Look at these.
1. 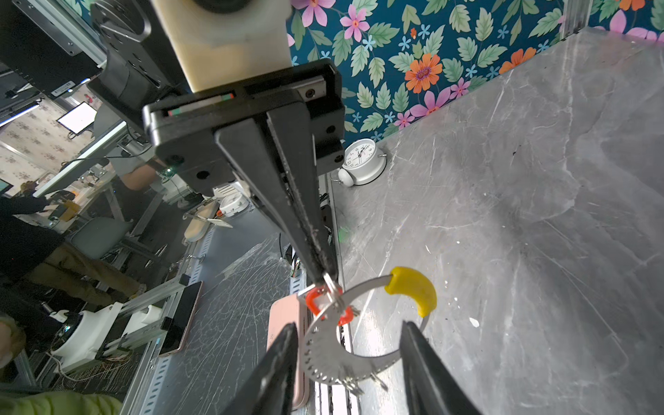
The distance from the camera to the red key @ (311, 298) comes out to 0.11 m.
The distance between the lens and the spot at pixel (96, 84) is 0.25 m.
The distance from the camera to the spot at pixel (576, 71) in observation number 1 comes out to 0.50 m.
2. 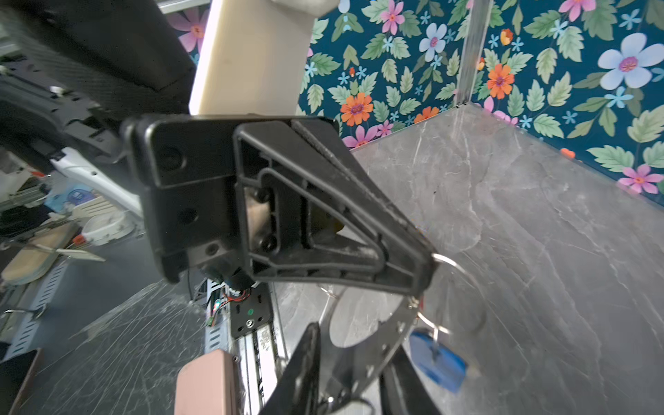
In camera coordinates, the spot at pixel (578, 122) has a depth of 0.53 m.
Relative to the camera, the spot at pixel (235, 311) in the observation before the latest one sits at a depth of 0.54 m.
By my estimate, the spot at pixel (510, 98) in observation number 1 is 0.54 m from the camera.
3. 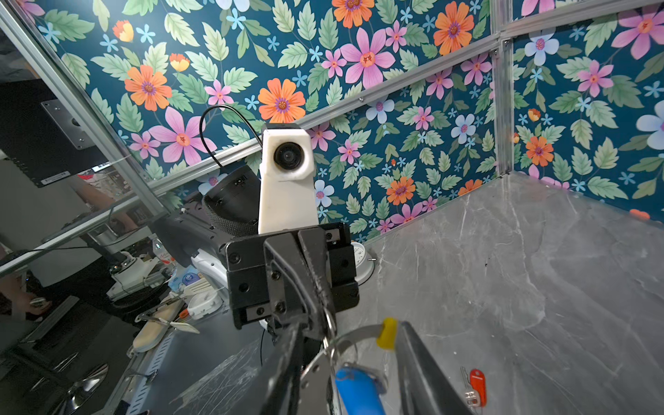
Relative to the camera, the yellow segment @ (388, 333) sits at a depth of 0.09 m.
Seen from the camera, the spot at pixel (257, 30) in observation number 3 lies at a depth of 0.54 m.
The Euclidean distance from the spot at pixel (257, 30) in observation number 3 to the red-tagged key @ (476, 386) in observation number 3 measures 0.78 m.
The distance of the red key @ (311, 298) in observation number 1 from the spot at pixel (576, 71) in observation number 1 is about 0.70 m.
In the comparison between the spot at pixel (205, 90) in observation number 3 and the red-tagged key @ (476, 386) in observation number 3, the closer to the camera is the red-tagged key @ (476, 386) in observation number 3.
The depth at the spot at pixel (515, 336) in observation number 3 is 0.40 m.
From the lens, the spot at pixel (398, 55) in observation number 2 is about 0.65 m away.
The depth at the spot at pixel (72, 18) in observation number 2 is 0.10 m.
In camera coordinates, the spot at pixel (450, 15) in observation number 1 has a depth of 0.57 m.
